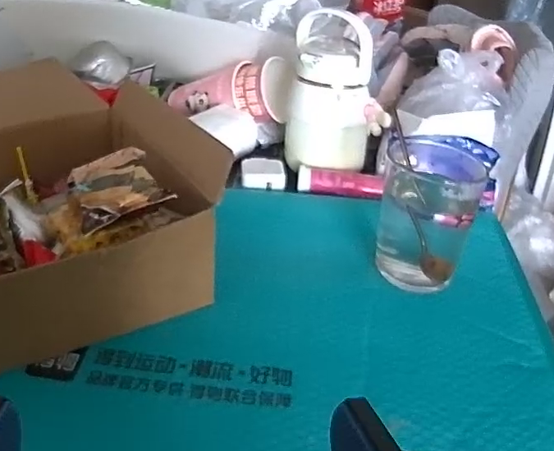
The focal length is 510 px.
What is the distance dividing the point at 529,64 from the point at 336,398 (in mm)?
470

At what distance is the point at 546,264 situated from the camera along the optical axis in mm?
1702

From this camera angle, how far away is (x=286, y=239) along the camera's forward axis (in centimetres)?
46.7

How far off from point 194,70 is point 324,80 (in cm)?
25.0

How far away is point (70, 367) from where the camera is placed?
31.4cm

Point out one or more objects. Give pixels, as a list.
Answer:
- clear glass cup [429,224]

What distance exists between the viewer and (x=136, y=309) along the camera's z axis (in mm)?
340

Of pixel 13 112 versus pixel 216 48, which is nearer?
pixel 13 112

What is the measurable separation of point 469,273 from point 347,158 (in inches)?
7.72

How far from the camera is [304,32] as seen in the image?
55.3 centimetres

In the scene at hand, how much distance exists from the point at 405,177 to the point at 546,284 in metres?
1.612

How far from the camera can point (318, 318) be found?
38.0cm

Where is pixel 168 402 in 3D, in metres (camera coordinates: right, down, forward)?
(-0.066, 0.111, 0.299)

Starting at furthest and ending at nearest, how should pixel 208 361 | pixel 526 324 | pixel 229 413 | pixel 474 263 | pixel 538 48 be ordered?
pixel 538 48
pixel 474 263
pixel 526 324
pixel 208 361
pixel 229 413

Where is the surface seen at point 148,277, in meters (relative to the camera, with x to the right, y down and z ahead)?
(-0.086, 0.035, 0.330)

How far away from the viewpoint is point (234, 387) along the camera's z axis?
0.316 m

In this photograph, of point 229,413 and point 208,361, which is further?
point 208,361

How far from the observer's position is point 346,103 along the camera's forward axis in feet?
1.744
